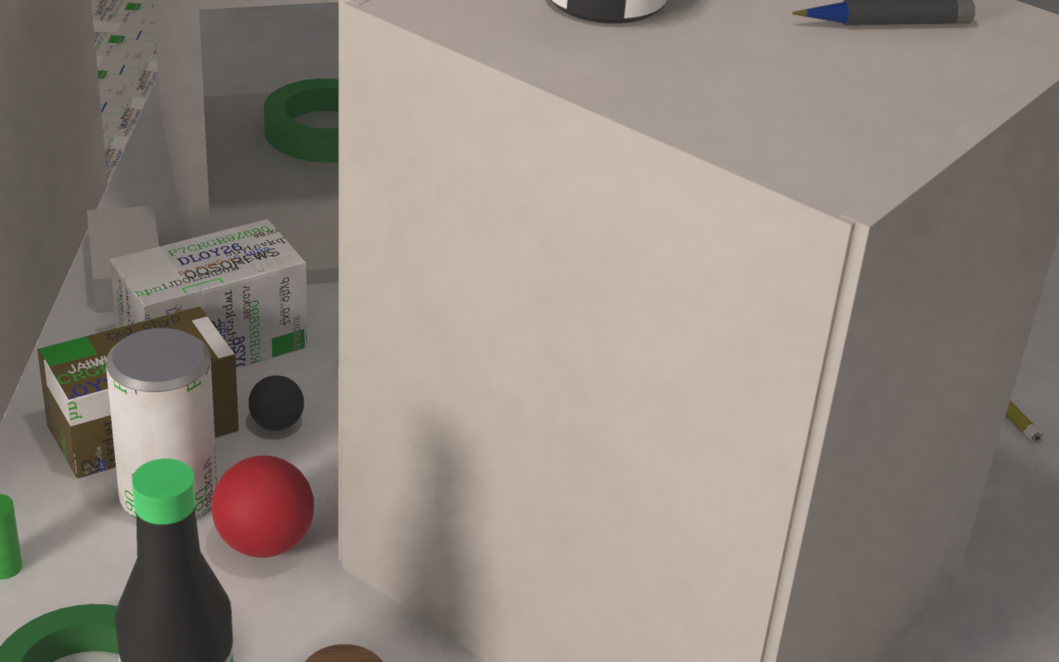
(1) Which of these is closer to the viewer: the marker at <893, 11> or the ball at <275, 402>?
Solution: The marker.
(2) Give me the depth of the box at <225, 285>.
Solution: 1.24 m.
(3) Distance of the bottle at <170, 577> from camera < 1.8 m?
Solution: Yes.
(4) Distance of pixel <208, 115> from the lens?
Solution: 1.57 m.
